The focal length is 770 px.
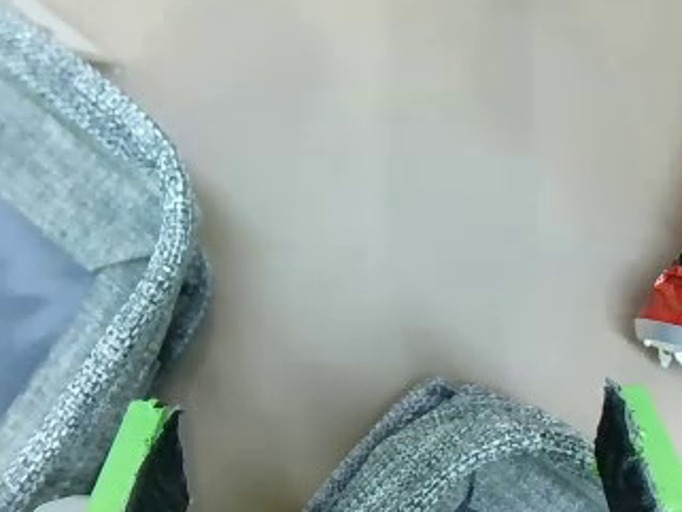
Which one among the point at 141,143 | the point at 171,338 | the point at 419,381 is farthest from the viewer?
the point at 419,381

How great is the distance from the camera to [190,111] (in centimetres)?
26.1

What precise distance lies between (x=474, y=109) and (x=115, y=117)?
147mm

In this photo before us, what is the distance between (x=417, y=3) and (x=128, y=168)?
147mm

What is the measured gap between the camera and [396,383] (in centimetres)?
26.2

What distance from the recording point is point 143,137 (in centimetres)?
16.6

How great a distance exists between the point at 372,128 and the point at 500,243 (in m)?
0.061

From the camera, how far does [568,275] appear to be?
0.272 metres

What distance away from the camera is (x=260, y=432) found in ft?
0.840

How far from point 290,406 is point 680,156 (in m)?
0.177

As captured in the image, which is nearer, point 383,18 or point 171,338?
point 171,338

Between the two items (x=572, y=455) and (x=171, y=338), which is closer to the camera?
(x=572, y=455)

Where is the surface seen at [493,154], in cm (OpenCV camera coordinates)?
(5.5, -3.7, 27.2)

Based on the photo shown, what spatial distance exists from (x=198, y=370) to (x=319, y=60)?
0.116 metres

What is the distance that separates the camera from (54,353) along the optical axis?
0.796 ft

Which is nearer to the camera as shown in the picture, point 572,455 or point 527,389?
point 572,455

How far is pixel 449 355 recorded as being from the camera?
0.265m

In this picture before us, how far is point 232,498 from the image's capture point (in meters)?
0.253

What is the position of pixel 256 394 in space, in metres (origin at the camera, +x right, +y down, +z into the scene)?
(-0.029, 0.047, 0.257)

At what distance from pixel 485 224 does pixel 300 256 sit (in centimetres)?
6.7

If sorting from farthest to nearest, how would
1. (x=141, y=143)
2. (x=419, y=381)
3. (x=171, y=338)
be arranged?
(x=419, y=381)
(x=171, y=338)
(x=141, y=143)

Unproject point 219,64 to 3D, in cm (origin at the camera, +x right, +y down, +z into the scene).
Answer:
(-4.3, -6.7, 26.3)

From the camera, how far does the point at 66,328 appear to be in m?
0.245
